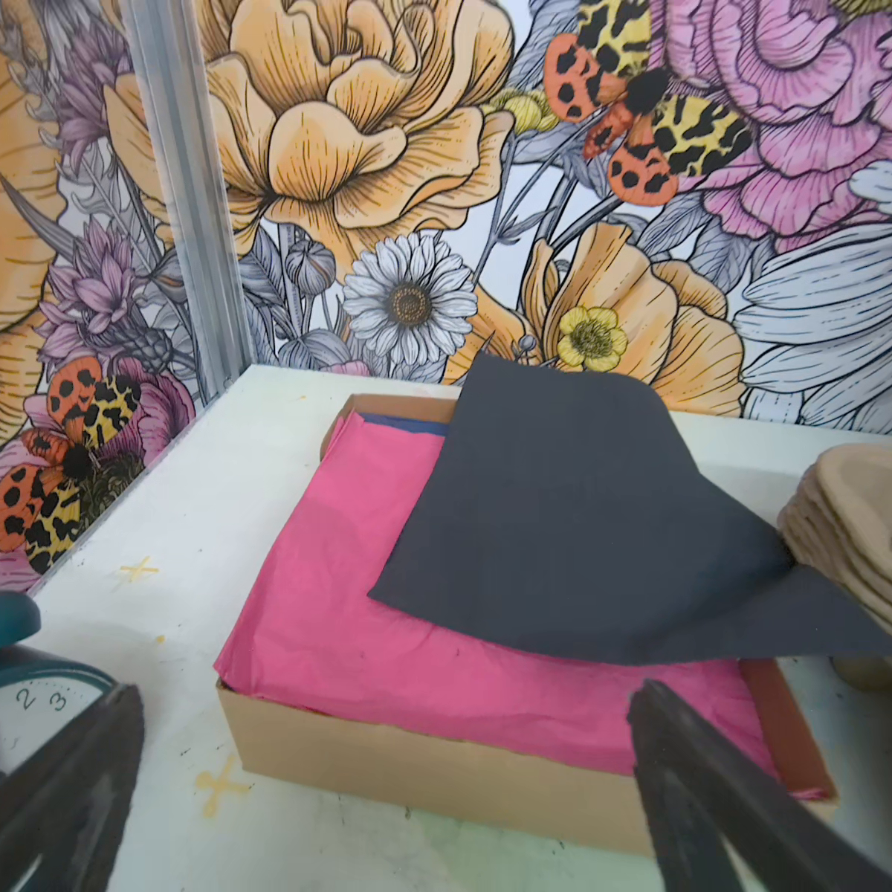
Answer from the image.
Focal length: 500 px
Query: how much do we shift the wrist sideways to center the fingers on the black sheet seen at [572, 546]
Roughly is fine.
Result: right: 94 mm
Query: Please estimate how far the black sheet lies ahead of the gripper tips along its pointing axis. Roughly is fine.
Result: 136 mm
